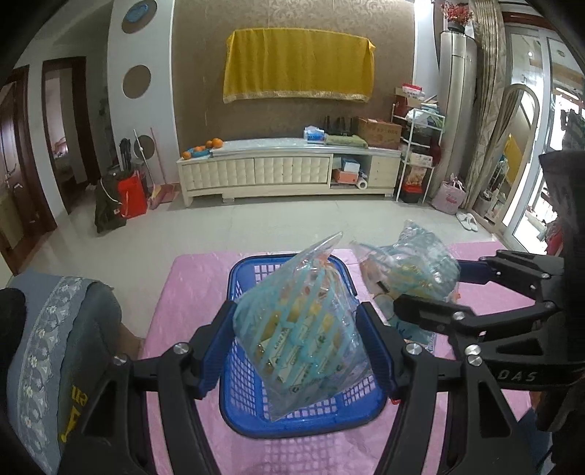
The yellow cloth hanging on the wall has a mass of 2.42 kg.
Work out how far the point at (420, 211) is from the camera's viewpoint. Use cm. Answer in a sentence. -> The distance between the lens and the point at (420, 211) is 161 cm.
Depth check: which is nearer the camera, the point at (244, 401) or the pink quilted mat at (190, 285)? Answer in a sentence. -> Of the point at (244, 401) and the pink quilted mat at (190, 285), the shallower in depth is the point at (244, 401).
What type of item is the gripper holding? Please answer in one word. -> Bag
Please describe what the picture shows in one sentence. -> A black robotic gripper is positioned above a blue basket on a pink surface, with a white cabinet, a yellow cloth and a wheeled shelf visible in the room beyond.
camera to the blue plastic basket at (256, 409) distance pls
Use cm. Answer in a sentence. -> Seen from the camera, the blue plastic basket at (256, 409) lies at a depth of 26 cm.
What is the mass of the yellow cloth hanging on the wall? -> 2.42 kg
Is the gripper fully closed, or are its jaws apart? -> Its jaws are apart.
